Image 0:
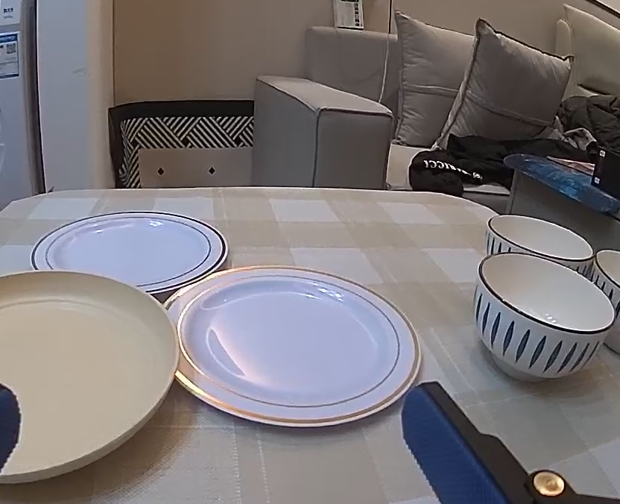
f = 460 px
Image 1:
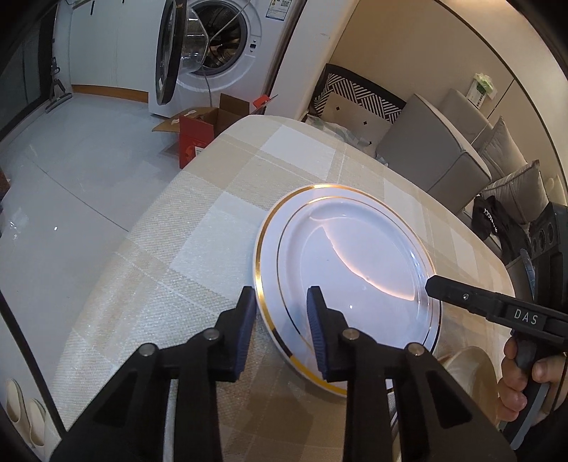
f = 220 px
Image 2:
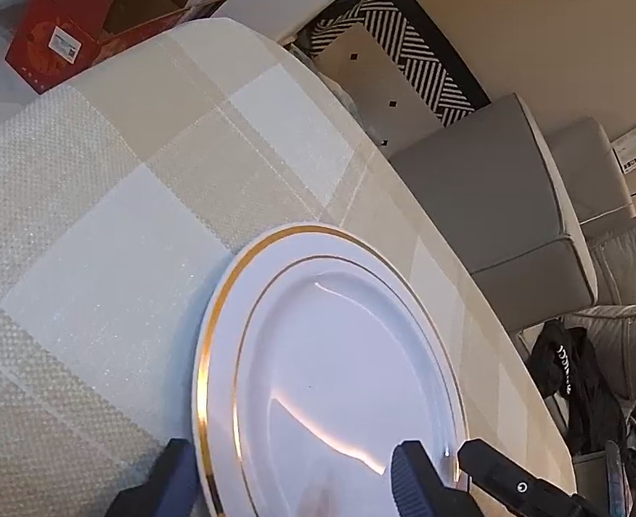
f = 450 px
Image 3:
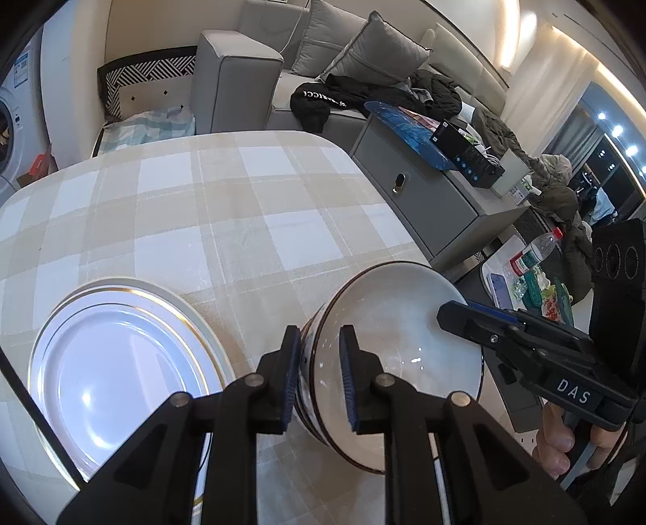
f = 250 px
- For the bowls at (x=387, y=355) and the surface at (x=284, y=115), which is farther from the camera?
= surface at (x=284, y=115)
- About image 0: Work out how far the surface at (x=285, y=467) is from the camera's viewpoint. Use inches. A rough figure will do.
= 9
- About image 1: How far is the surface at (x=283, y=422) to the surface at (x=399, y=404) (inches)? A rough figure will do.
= 3
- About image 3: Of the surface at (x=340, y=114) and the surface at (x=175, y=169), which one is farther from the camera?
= surface at (x=340, y=114)
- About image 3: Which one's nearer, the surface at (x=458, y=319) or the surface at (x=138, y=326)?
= surface at (x=458, y=319)
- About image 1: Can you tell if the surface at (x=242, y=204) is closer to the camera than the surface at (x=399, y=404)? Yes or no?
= no
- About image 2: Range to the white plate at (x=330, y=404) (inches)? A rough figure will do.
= 7
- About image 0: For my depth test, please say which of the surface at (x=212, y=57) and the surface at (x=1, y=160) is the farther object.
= surface at (x=212, y=57)
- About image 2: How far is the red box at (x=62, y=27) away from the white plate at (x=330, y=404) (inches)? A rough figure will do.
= 26
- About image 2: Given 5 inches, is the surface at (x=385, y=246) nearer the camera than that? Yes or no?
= no
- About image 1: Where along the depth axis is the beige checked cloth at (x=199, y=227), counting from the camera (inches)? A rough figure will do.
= 6
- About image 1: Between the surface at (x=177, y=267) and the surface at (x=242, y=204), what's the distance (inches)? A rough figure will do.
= 3
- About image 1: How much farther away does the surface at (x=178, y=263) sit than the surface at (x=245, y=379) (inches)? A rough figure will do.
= 1
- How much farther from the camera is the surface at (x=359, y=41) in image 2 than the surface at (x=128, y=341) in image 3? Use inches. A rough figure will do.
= 43
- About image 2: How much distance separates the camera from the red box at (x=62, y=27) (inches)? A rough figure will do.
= 21
